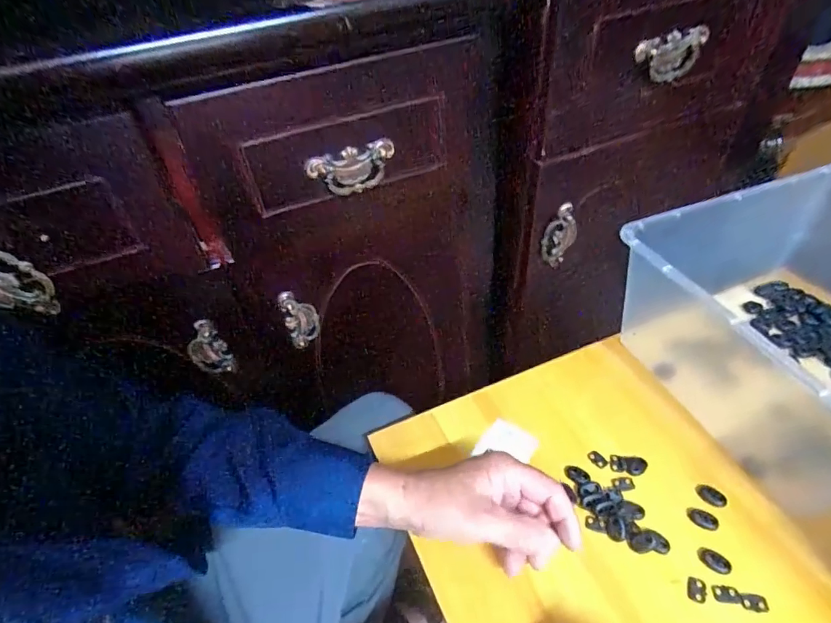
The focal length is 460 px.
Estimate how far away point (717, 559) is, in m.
0.37
